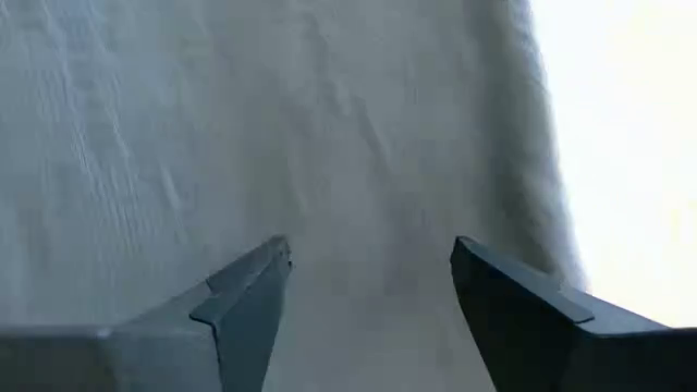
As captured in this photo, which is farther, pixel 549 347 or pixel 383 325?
pixel 383 325

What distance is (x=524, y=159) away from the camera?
13.1 centimetres

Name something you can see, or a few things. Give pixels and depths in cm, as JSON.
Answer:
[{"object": "cloth", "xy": [273, 131], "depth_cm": 12.1}]

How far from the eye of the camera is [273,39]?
0.121 m

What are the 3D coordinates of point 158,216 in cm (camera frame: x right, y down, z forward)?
(-6.3, 0.6, 11.6)

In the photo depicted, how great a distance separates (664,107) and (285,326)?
168 millimetres

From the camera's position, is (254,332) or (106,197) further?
(106,197)

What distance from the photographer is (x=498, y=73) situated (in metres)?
0.130

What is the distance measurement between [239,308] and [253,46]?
0.299 feet

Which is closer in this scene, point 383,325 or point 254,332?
point 254,332

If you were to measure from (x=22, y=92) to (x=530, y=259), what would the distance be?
182mm

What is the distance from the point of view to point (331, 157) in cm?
12.3

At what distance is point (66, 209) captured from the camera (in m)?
0.113

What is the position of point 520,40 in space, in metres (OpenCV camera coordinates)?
(0.065, -0.059, 0.131)

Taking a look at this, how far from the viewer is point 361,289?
0.124m

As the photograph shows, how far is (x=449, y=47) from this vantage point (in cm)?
12.8

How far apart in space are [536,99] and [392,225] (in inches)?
2.86

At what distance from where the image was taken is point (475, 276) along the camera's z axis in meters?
0.090
